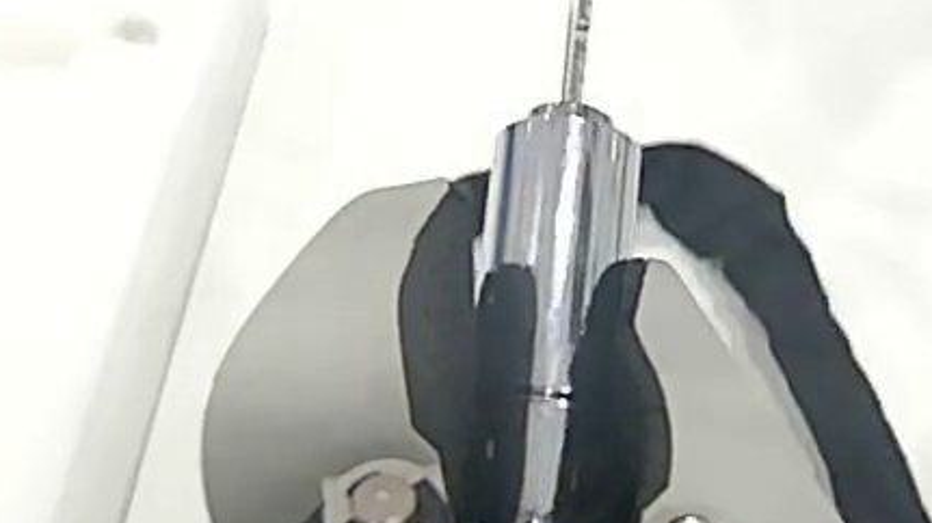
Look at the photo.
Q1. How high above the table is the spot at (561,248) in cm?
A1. ~17.3 cm

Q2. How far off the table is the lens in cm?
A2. ~27.0 cm

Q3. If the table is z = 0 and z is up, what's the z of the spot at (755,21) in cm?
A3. ~0.0 cm

